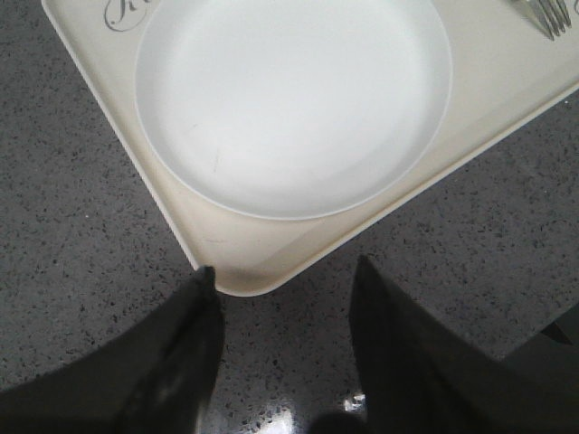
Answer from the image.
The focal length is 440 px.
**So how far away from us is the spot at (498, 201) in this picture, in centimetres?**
25.0 centimetres

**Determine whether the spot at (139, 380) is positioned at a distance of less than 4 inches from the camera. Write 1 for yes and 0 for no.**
1

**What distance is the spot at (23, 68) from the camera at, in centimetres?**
29.7 centimetres

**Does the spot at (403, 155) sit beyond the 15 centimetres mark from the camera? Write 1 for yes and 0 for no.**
1

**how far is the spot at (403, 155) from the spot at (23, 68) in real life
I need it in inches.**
10.0 inches

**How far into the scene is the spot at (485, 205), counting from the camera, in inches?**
9.8 inches

